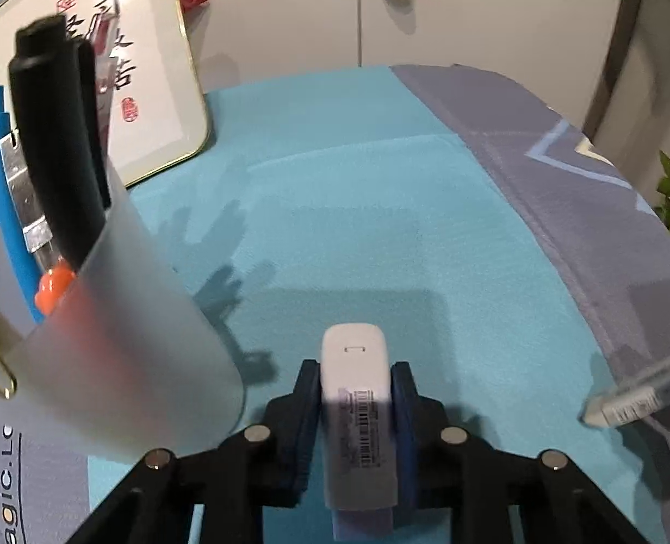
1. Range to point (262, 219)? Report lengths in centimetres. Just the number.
18.6
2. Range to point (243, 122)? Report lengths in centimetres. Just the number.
26.5
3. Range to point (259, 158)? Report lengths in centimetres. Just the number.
22.4
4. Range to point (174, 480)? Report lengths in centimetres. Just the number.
6.1
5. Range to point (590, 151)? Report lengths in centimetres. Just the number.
22.5
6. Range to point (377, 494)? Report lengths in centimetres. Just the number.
9.2
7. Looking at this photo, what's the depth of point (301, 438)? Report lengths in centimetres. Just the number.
8.0
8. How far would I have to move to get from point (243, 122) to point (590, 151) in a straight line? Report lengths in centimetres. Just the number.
31.5
